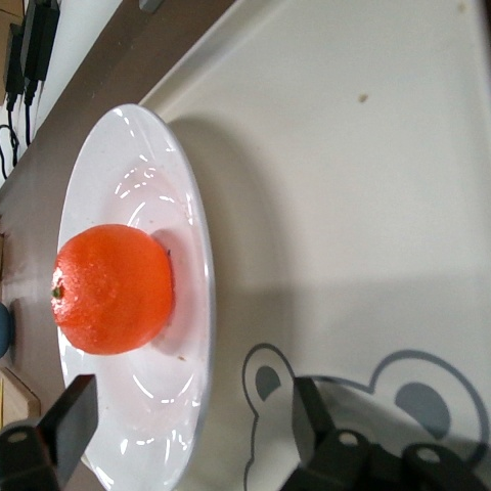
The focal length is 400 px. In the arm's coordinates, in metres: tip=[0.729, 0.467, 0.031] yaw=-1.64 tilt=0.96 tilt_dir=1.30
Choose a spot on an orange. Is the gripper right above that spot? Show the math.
Orange: at (113, 281)
Going straight down, the gripper lands at: (243, 380)
Error right in the image ≈ -0.051 m
Error up in the image ≈ 0.046 m
Image right, in the arm's axes = (cos(yaw), sin(yaw)) = (cos(-1.64), sin(-1.64)) = (-0.069, -0.998)
Image up, in the arm's axes = (-sin(yaw), cos(yaw)) = (0.998, -0.069)
Move = error right × image right + error up × image up = -0.051 × (-0.069, -0.998) + 0.046 × (0.998, -0.069) = (0.049, 0.048) m
New position = tip + move = (0.729, 0.467) + (0.049, 0.048) = (0.778, 0.515) m
Distance to move = √(0.049² + 0.048²) = 0.069 m
Lined up (within 0.02 m)? 0.069 ≥ 0.02, so no
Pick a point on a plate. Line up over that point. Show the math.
Plate: at (133, 179)
Going straight down, the gripper lands at: (243, 380)
Error right in the image ≈ -0.102 m
Error up in the image ≈ 0.110 m
Image right, in the arm's axes = (cos(yaw), sin(yaw)) = (cos(-1.64), sin(-1.64)) = (-0.069, -0.998)
Image up, in the arm's axes = (-sin(yaw), cos(yaw)) = (0.998, -0.069)
Move = error right × image right + error up × image up = -0.102 × (-0.069, -0.998) + 0.110 × (0.998, -0.069) = (0.117, 0.094) m
New position = tip + move = (0.729, 0.467) + (0.117, 0.094) = (0.846, 0.561) m
Distance to move = √(0.117² + 0.094²) = 0.150 m
Already lined up (within 0.02 m)? 0.150 ≥ 0.02, so no
